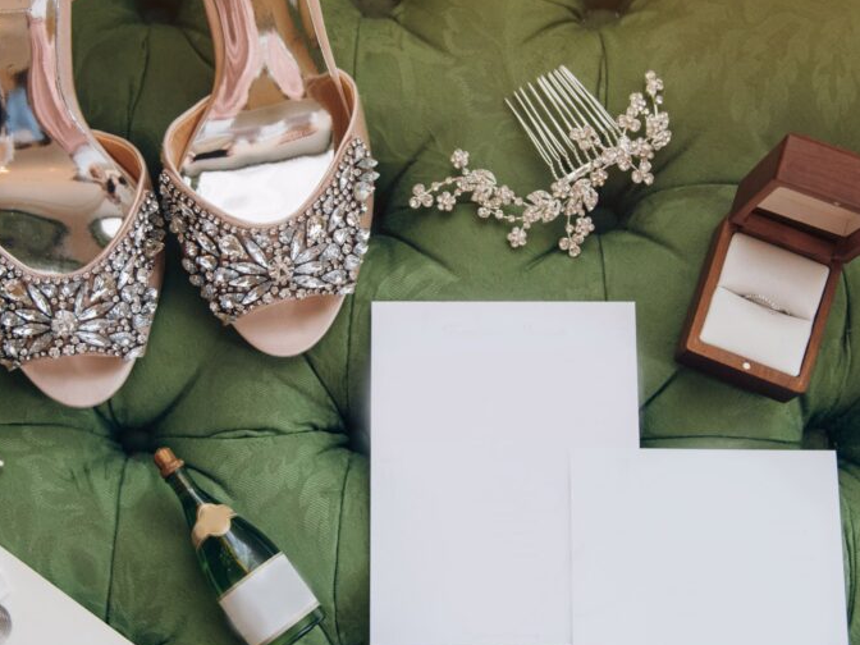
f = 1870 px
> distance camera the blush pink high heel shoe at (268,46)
71.8 centimetres
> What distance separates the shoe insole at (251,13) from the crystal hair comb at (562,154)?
13.1 centimetres
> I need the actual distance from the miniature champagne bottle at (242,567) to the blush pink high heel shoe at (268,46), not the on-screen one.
20.0 centimetres
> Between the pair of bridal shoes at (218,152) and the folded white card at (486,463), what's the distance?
15.6 centimetres
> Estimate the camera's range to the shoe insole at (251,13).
71.7 centimetres
